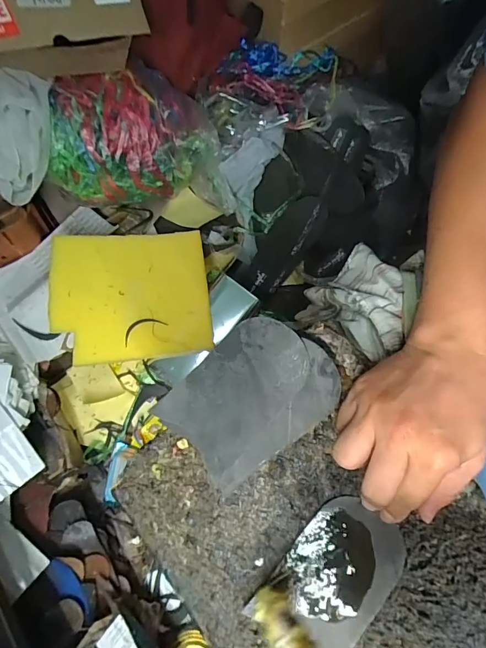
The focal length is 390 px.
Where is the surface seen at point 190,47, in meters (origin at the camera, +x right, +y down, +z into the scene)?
(-0.091, -0.482, 0.676)

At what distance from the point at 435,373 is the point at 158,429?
64.1 centimetres

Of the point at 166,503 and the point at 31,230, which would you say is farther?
the point at 31,230

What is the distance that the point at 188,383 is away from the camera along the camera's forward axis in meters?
0.321

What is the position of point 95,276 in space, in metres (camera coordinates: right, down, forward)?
(-0.264, -0.085, 0.694)

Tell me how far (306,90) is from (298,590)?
859 mm

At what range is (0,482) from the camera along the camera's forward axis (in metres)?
0.591

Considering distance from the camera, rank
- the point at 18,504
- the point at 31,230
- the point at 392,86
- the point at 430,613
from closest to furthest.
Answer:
the point at 430,613
the point at 18,504
the point at 31,230
the point at 392,86

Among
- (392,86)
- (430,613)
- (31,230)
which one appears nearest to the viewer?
(430,613)

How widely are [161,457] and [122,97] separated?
22.50 inches

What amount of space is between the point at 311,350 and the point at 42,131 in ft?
1.734

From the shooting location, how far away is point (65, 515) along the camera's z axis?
66.7 centimetres

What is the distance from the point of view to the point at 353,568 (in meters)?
0.301

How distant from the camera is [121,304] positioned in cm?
68.9

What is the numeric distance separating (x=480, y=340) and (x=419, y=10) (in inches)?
38.52

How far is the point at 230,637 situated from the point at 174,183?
661 mm

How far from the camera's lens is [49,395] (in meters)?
0.711

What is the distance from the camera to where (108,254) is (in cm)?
70.2

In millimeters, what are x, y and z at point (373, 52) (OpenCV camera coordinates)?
(318, -659, 941)

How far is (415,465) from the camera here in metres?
0.249

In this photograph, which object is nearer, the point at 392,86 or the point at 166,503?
the point at 166,503

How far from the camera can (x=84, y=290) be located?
686 millimetres
